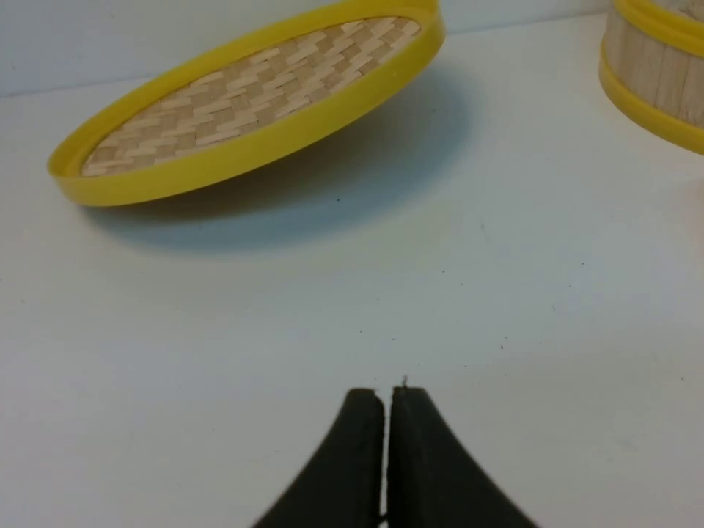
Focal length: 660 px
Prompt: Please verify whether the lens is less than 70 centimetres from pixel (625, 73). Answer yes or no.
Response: yes

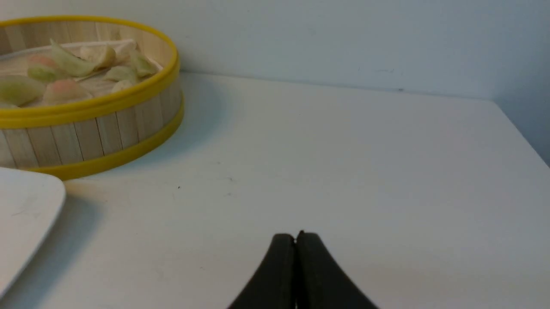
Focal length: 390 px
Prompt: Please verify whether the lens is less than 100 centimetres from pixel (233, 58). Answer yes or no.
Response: yes

